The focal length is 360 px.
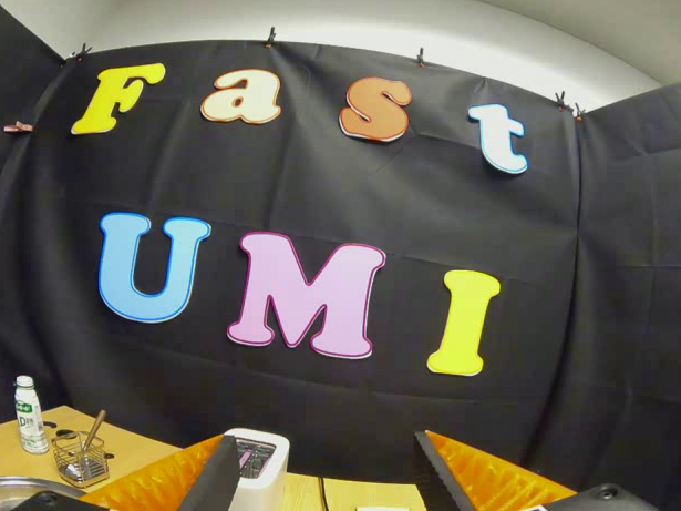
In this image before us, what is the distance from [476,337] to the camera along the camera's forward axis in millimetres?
919

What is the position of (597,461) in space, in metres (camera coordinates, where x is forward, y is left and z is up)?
(0.653, -0.748, -0.638)

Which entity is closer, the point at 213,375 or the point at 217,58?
the point at 213,375

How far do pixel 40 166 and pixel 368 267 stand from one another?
3.665ft

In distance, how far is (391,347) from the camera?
2.953ft

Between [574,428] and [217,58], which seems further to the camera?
[217,58]

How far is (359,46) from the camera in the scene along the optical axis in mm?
1140

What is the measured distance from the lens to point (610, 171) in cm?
97.4

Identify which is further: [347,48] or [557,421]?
[347,48]

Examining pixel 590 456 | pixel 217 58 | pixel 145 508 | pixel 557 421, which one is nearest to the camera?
pixel 145 508

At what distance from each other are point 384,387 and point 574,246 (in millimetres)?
794

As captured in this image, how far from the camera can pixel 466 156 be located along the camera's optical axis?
3.360ft

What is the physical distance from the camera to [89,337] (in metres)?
0.787

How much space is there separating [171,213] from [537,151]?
119.0cm

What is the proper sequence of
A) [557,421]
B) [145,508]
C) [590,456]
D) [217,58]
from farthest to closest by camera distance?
[217,58]
[557,421]
[590,456]
[145,508]

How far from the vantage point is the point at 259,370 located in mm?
865

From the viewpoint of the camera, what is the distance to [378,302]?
3.016 ft

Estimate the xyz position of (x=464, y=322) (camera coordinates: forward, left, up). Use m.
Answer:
(0.924, -0.340, -0.201)

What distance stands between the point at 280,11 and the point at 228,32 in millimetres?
268

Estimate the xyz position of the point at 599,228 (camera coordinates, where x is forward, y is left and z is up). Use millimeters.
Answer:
(960, -858, 118)

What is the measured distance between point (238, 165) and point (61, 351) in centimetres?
79.9

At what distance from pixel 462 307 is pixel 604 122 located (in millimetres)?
1047

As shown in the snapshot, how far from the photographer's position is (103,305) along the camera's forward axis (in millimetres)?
813
